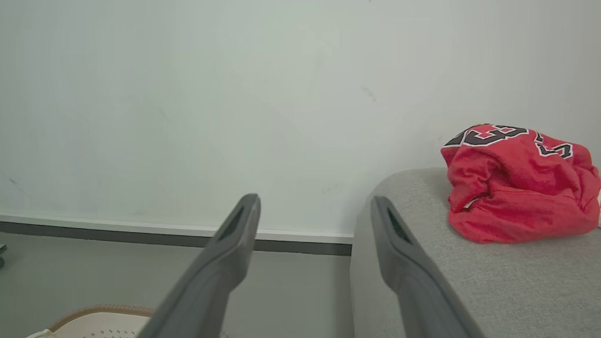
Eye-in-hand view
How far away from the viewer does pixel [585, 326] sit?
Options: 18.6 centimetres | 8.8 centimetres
18.6 centimetres
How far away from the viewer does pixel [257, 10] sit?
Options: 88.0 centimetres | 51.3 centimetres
51.3 centimetres
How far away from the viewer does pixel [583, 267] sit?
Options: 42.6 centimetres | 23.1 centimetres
23.1 centimetres
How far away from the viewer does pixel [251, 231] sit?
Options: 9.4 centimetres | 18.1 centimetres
9.4 centimetres
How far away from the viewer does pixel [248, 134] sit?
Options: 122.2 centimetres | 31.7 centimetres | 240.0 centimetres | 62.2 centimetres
62.2 centimetres
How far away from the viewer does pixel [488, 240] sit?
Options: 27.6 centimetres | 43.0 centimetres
27.6 centimetres
